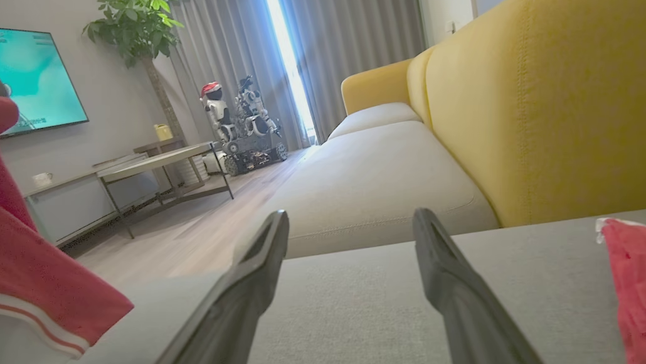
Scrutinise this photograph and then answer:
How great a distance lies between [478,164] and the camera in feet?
2.135

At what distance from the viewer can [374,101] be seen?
284.4 cm

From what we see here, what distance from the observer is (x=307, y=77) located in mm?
3749

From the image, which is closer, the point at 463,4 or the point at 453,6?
the point at 463,4

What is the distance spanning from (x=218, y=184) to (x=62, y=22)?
6.157 ft

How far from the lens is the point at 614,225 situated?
23.3 centimetres

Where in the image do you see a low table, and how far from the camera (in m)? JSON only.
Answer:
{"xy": [157, 160], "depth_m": 2.188}

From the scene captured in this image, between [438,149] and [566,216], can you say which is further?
[438,149]

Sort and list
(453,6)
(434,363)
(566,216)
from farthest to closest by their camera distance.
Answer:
(453,6), (566,216), (434,363)

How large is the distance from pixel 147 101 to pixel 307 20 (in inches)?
77.31

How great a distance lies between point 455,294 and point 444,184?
24.21 inches

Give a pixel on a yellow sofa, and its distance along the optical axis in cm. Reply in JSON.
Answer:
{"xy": [572, 88], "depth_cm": 41.0}

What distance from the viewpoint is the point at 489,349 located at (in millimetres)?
57

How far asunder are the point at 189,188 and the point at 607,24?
3409 millimetres

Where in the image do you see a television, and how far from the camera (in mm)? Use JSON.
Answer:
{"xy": [20, 79], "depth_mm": 2284}

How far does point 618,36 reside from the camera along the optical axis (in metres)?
0.378

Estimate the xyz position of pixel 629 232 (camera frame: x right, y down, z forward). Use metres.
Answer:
(0.243, 0.040, 0.219)

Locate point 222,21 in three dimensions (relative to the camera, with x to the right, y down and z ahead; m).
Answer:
(-1.172, -1.887, 3.785)

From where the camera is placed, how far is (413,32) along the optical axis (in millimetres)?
3362

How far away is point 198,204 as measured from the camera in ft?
8.529

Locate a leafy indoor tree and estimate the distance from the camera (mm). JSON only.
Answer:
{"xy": [133, 19], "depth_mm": 3046}
